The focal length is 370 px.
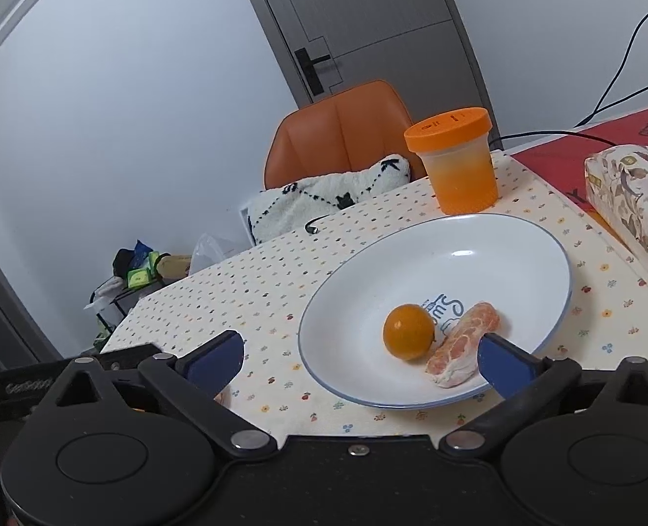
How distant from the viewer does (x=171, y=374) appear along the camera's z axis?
8.1cm

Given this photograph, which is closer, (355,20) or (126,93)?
(355,20)

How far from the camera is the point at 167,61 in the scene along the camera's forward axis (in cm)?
152.4

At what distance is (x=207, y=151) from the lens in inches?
68.71

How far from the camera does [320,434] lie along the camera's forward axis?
23.8 cm

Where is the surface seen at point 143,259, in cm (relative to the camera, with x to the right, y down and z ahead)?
(-103.7, -1.4, 193.2)

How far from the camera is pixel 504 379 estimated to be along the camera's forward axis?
4.03 inches

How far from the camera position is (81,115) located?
162.3 cm

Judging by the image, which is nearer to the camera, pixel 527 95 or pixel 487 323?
pixel 487 323

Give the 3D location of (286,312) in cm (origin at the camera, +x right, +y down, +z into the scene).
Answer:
(-4.1, 5.4, 39.7)

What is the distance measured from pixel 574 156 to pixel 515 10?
0.952m

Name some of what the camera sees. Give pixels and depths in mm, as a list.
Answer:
- peeled pink citrus segment [464, 345]: 210 mm

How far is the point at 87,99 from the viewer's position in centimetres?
158.5

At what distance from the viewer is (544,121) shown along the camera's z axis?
112.9cm

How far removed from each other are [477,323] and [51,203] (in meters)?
2.514

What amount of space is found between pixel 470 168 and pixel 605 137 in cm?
27.4

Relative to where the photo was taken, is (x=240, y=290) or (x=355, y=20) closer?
(x=240, y=290)

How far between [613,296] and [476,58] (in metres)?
1.692
